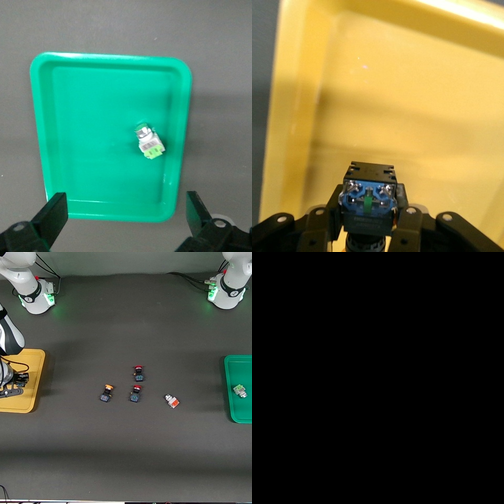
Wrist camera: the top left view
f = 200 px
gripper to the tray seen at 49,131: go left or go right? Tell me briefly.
Relative to my fingers, the tray seen at 49,131 is on my left.
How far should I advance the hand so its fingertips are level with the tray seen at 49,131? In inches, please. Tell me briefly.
The axial distance from the jaws to the tray seen at 49,131 is 8.4 inches.
